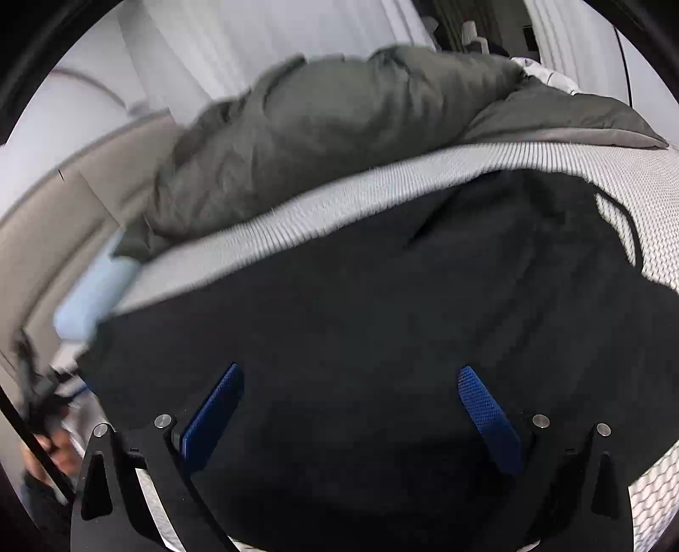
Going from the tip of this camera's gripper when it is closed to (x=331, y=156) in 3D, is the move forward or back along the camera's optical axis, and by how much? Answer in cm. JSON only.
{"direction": "forward", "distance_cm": 33.3}

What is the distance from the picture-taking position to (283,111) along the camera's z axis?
0.422 metres

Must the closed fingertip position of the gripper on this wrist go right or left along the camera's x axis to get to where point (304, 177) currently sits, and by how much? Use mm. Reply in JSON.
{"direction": "left", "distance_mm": 86}

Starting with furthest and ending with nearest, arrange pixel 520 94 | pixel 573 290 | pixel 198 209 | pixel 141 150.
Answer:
pixel 141 150 > pixel 198 209 > pixel 520 94 > pixel 573 290

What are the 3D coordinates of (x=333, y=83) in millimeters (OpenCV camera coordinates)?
(-26, -392, 391)

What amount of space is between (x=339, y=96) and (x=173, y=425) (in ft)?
1.710

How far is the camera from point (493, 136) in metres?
0.383

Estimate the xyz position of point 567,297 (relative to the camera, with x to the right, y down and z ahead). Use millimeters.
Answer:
(150, 6, 133)

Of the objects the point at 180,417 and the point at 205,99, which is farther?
the point at 205,99

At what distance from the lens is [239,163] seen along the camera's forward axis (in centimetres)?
49.1

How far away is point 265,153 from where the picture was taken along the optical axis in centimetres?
46.5

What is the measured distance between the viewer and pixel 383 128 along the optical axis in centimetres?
42.0

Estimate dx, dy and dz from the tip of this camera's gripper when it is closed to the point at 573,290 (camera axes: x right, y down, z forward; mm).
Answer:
(157, -35, 4)

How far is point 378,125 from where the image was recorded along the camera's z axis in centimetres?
41.5

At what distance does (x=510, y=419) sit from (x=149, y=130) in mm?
2246

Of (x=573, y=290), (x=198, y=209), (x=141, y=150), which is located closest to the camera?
(x=573, y=290)

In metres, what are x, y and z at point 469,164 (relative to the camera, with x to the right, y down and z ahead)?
(0.204, -0.205, 0.369)

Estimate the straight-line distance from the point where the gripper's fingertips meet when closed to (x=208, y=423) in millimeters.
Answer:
75

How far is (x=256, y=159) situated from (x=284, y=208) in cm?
12.3

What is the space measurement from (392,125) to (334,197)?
0.585 feet

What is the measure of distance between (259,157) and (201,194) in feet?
0.669

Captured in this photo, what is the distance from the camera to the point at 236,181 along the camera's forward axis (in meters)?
0.511

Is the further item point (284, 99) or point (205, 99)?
point (205, 99)

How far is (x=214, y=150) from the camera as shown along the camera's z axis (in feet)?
1.739

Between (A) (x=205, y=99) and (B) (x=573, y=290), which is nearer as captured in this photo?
(B) (x=573, y=290)

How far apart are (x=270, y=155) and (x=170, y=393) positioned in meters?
0.453

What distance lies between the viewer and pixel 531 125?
0.328 metres
